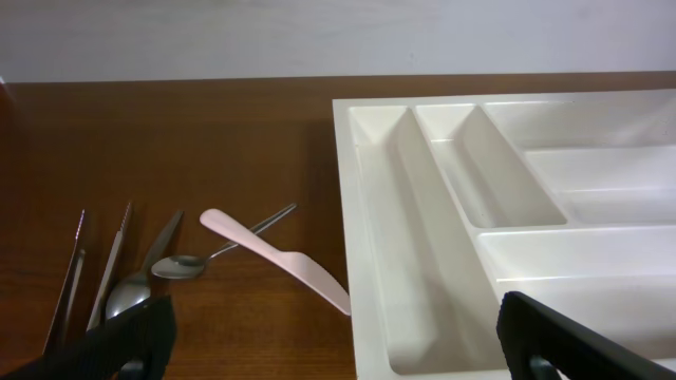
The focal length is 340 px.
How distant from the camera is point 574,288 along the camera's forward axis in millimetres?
270

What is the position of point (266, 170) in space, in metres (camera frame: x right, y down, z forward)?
(-0.084, -0.024, 0.396)

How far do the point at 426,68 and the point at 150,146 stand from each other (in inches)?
17.84

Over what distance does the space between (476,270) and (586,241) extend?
96 millimetres

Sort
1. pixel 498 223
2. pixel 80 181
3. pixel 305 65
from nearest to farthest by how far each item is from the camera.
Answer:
pixel 498 223 < pixel 80 181 < pixel 305 65

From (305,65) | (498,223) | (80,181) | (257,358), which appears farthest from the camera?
(305,65)

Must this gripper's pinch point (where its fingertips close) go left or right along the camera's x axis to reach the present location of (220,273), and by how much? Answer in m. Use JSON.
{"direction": "left", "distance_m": 0.099}

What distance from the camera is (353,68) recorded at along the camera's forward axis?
594 mm

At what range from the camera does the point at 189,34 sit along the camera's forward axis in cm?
55.3

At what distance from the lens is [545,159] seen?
0.339 metres

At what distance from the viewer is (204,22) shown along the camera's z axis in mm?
542

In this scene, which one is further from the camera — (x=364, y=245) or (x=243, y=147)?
(x=243, y=147)

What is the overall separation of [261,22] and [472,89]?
357 millimetres

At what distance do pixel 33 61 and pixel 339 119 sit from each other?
569mm

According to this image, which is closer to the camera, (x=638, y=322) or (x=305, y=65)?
(x=638, y=322)

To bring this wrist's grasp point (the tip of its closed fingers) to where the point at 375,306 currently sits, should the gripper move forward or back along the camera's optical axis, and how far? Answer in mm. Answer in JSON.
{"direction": "forward", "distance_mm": 109}

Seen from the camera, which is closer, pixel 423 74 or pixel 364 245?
pixel 364 245

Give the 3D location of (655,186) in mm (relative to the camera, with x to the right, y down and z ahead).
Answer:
(334, -5, 359)

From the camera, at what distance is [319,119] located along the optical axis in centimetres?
48.4

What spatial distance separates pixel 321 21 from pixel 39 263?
47.8cm

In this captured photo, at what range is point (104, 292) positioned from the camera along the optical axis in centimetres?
26.7

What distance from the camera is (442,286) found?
0.906 feet

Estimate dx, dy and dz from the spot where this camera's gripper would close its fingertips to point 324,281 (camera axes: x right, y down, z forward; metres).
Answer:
(-0.011, 0.040, 0.184)

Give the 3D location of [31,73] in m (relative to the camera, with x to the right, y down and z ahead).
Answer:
(-0.531, -0.203, 0.586)

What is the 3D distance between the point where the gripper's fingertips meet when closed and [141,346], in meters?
0.048

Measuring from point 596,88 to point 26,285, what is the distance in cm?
77.7

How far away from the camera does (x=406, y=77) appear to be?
0.592 metres
